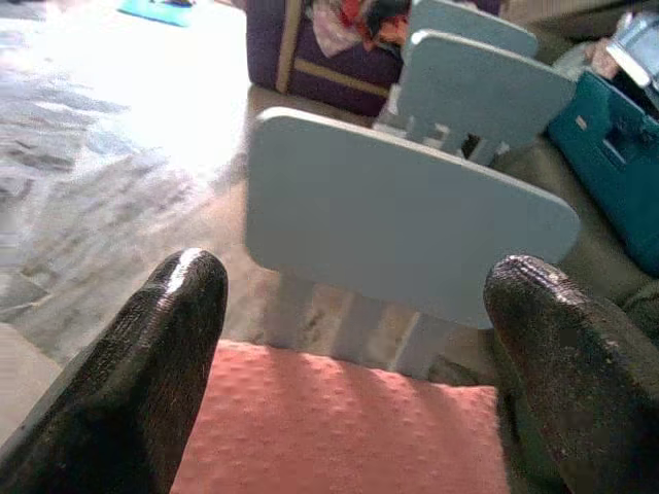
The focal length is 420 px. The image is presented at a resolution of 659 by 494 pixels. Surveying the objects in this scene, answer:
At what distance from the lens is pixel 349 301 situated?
52.9 centimetres

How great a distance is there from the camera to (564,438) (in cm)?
7.4

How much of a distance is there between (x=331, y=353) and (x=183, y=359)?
0.510m

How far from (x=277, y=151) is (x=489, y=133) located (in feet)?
2.285

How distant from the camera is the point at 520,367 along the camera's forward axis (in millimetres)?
90

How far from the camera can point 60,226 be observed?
1022mm

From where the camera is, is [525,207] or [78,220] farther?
[78,220]

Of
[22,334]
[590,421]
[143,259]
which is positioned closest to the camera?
[590,421]

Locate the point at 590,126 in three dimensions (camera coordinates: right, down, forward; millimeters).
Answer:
(583, -265, 939)

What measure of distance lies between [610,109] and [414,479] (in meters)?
0.870

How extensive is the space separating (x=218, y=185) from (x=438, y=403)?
989 millimetres

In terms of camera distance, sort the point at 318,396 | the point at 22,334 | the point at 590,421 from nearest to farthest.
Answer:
the point at 590,421 → the point at 318,396 → the point at 22,334

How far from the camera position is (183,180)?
4.153 ft

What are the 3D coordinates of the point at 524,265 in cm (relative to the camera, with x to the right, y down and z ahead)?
(4.3, 0.5, 9.4)

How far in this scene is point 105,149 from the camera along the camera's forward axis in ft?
4.185

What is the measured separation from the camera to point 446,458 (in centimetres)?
47.2

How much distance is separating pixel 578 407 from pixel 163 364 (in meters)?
0.070

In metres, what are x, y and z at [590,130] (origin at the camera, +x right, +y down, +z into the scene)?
(0.581, -0.255, 0.935)

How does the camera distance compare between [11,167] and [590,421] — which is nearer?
[590,421]

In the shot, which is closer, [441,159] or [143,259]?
[441,159]

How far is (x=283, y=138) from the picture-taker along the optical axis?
0.416m

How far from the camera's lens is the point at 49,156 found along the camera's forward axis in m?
1.189

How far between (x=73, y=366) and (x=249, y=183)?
39.2 centimetres
